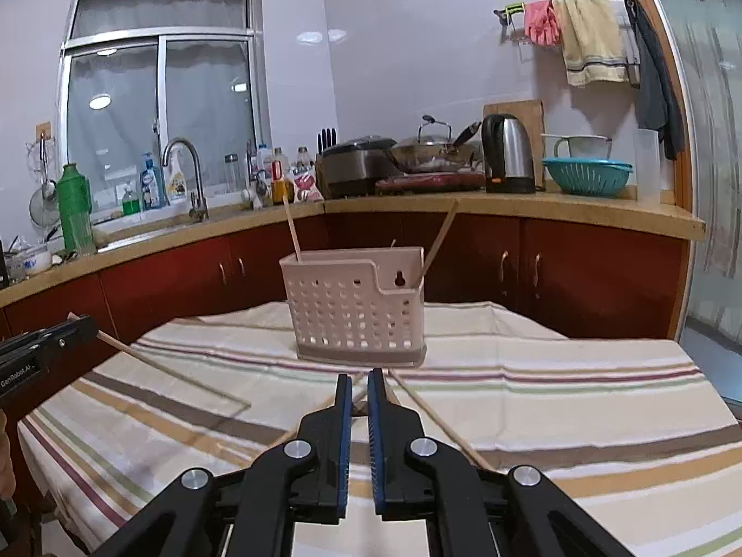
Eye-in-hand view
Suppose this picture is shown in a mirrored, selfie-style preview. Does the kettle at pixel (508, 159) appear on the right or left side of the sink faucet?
Left.
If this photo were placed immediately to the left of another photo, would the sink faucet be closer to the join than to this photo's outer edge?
No.
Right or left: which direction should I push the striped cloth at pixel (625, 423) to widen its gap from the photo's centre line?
Right.
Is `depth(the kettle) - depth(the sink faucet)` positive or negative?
Negative.
